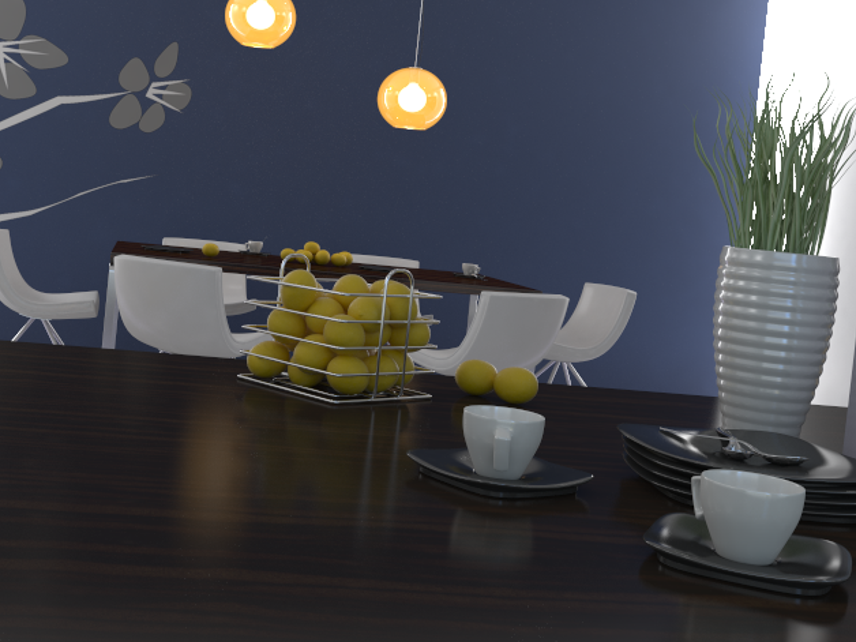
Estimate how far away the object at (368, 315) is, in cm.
158.6
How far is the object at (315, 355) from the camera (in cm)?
158.8
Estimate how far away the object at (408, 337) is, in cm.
164.6
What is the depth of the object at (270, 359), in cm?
165.3
